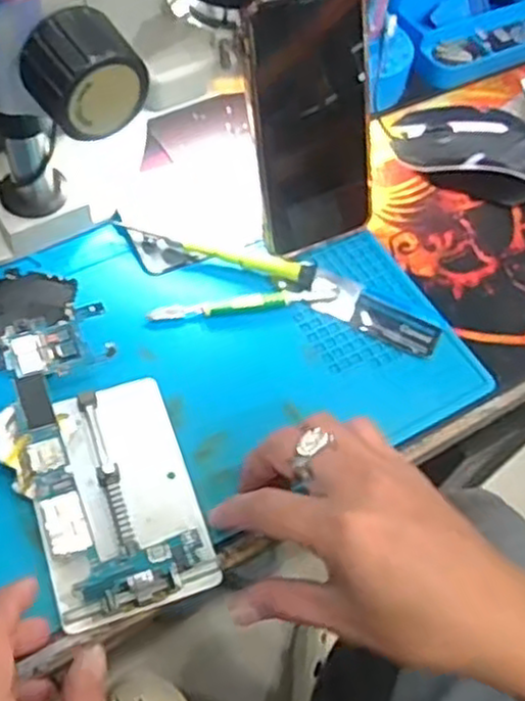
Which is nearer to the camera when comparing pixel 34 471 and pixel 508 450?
pixel 34 471

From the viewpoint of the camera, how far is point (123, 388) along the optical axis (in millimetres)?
420

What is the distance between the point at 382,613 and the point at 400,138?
34.2cm

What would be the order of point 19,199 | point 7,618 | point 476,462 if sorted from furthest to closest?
point 476,462
point 19,199
point 7,618

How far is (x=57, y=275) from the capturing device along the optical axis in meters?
0.454

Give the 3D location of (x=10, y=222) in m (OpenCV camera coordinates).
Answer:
(-0.154, -0.078, 0.441)

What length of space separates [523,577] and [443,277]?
21.1cm

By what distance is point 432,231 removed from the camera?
51.7cm

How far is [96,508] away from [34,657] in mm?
75

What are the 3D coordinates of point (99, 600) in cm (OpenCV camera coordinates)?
(-7.7, 11.7, 35.4)

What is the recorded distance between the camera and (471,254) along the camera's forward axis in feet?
1.680

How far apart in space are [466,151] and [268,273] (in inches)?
6.51

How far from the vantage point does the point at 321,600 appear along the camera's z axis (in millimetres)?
352

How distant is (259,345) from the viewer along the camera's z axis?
45.3cm

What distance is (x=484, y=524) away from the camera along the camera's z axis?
0.656 m

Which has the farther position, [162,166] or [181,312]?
[162,166]

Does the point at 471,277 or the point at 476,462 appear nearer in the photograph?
the point at 471,277

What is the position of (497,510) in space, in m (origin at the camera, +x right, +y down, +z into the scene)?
(0.198, 0.134, 0.662)

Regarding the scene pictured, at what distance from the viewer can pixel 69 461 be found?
0.392m

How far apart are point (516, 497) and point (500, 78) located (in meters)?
0.796

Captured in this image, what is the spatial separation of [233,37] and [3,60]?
0.129 meters

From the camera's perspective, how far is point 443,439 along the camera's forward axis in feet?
1.460

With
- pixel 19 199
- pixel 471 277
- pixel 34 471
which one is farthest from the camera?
pixel 471 277
